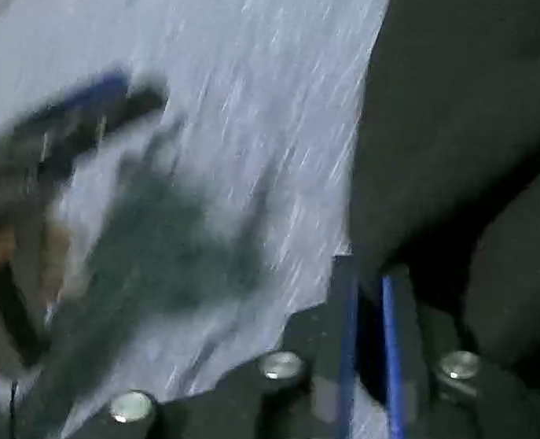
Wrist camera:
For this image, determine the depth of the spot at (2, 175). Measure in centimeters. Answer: It's 20.2 centimeters away.
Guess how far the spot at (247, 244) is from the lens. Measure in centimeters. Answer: Approximately 27.9 centimeters.
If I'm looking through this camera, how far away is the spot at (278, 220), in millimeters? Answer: About 272 millimeters from the camera.
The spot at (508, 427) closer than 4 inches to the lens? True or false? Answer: True.
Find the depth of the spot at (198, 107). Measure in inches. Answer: I'd estimate 13.9 inches.
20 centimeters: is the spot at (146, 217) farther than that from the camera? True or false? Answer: True.
